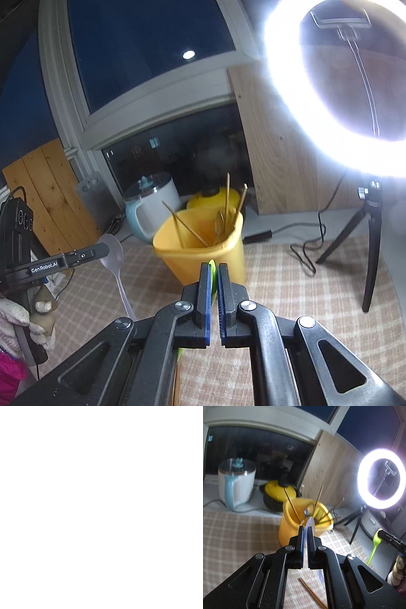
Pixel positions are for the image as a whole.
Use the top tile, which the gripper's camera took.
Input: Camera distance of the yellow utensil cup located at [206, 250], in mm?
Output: 261
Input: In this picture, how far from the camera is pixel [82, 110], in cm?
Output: 60.3
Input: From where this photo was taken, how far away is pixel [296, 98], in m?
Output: 0.377
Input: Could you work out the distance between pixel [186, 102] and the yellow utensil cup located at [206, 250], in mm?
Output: 429
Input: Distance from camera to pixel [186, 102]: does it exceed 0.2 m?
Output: Yes
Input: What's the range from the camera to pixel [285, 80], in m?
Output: 0.365
